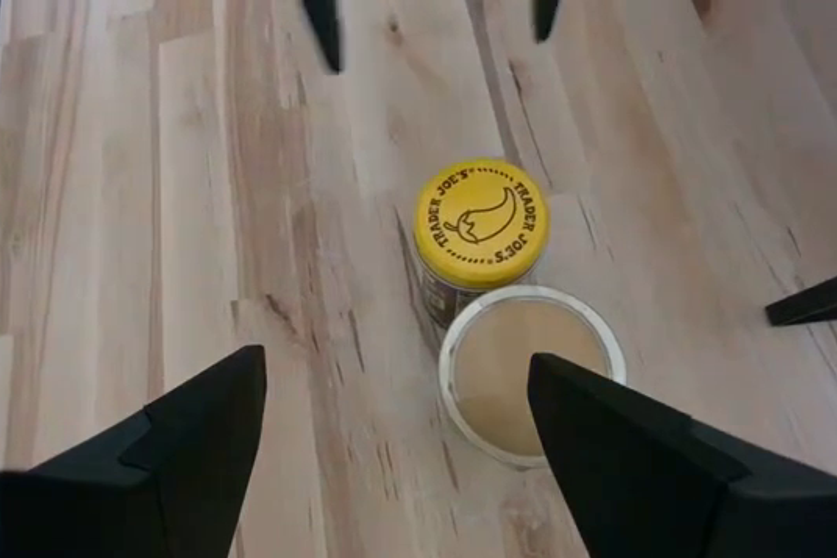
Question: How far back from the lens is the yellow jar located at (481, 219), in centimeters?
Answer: roughly 18 cm

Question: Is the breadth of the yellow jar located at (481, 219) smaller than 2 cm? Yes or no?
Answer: no

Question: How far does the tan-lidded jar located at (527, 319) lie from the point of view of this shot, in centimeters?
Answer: roughly 17 cm

